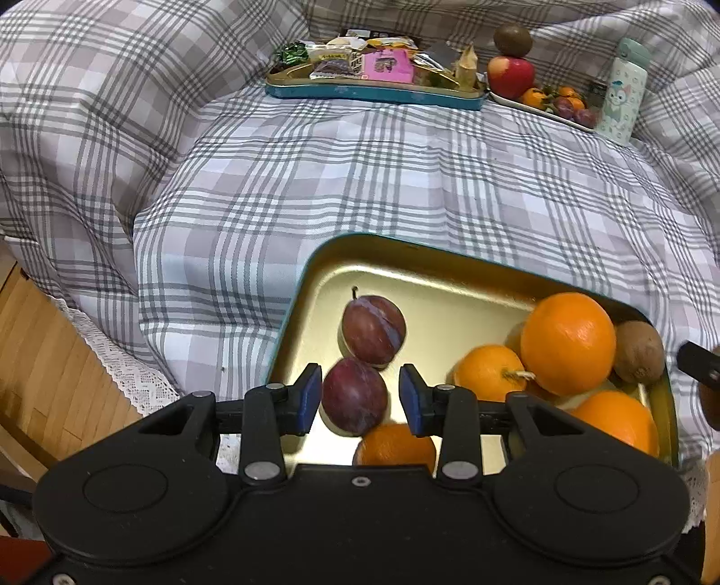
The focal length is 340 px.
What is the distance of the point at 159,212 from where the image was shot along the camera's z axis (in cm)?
26.4

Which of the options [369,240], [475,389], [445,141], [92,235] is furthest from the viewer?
[445,141]

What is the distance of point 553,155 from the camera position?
343 mm

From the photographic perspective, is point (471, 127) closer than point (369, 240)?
No

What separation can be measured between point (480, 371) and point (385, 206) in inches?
6.23

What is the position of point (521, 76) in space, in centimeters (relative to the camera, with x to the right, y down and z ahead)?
(23.4, -32.1, 37.8)

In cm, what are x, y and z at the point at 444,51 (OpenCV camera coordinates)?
(12.7, -37.8, 41.4)

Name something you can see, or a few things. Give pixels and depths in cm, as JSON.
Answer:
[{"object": "gold tin tray", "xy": [405, 266], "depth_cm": 24.0}, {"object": "kiwi", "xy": [639, 351], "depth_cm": 19.4}]

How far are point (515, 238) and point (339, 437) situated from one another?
0.205 metres

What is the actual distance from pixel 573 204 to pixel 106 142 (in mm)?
471

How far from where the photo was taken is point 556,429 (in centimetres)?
7.5

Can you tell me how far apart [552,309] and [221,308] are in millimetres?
246

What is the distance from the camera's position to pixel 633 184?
33.2cm

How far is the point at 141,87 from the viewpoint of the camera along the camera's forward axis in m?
0.243

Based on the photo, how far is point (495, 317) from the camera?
0.767ft

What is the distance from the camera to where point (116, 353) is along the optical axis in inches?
14.48

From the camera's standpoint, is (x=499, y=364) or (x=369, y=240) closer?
(x=499, y=364)

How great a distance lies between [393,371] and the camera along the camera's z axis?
0.210m
